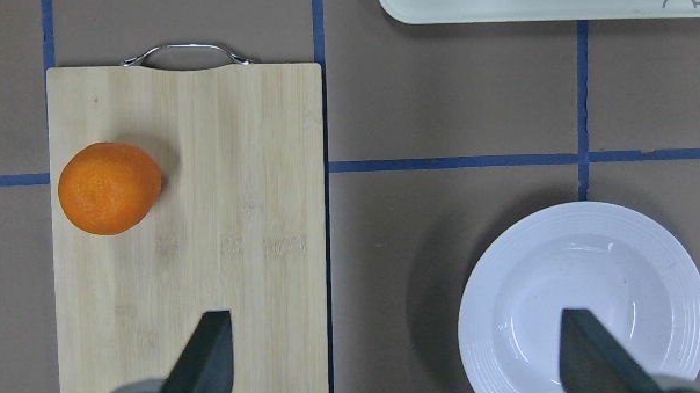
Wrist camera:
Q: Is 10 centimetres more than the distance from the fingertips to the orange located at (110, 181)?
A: No
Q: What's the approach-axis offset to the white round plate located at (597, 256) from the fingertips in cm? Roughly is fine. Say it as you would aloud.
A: Thirty-three centimetres
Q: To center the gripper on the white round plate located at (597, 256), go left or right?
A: Right
